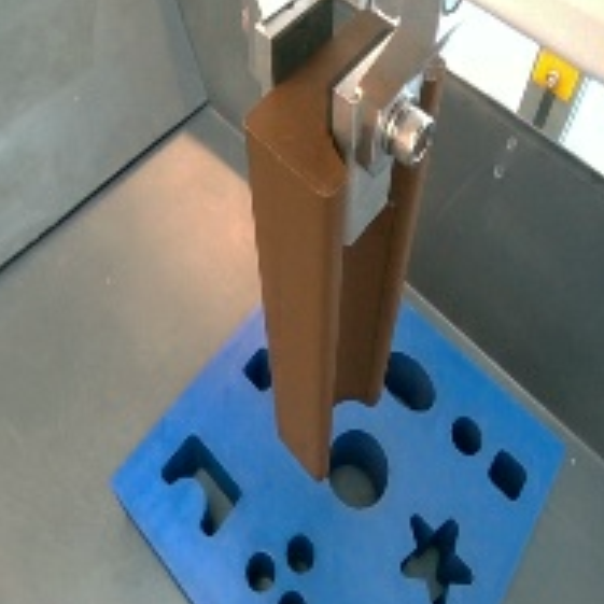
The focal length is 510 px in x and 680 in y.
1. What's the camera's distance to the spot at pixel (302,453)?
approx. 8.6in
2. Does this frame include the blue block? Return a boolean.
true
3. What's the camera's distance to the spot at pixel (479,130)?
approx. 15.3in
